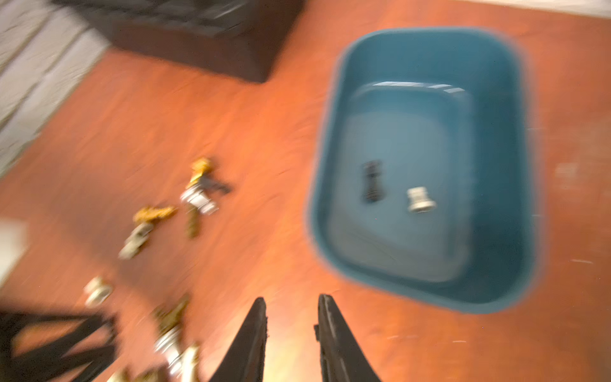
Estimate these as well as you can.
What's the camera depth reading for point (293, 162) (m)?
0.280 m
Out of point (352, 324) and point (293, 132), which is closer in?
Point (352, 324)
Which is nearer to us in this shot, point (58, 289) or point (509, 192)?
Point (509, 192)
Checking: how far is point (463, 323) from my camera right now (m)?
0.194 m
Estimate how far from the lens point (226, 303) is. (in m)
0.243 m
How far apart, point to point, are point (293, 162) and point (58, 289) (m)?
0.362 m
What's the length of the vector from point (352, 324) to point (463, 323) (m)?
0.099 m
